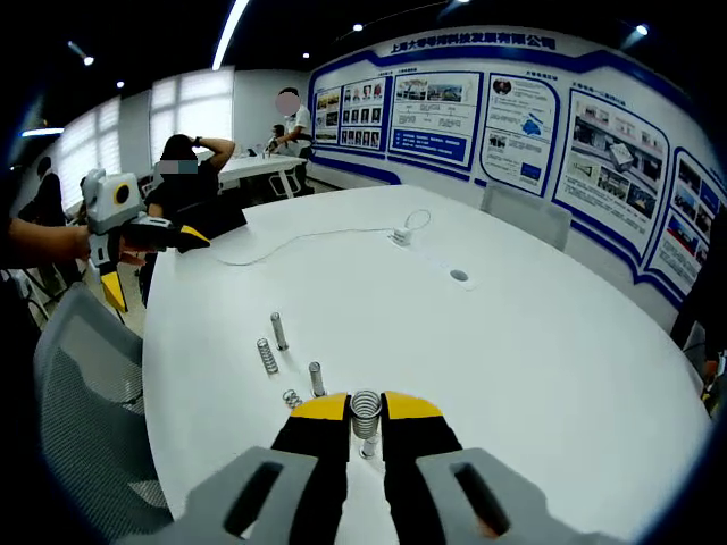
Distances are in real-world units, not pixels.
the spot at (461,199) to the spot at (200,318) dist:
239.6 centimeters.
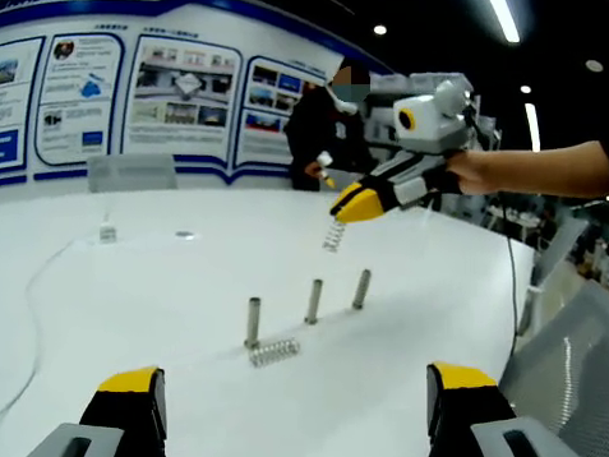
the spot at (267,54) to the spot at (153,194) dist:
202.1 centimeters.
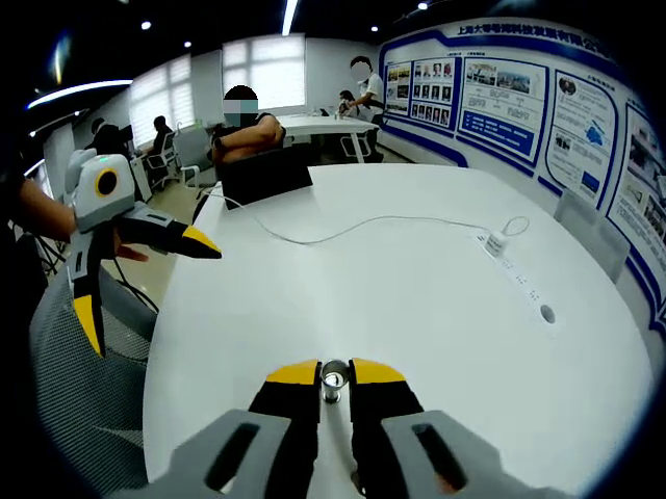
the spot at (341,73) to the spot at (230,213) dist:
454.2 centimeters.
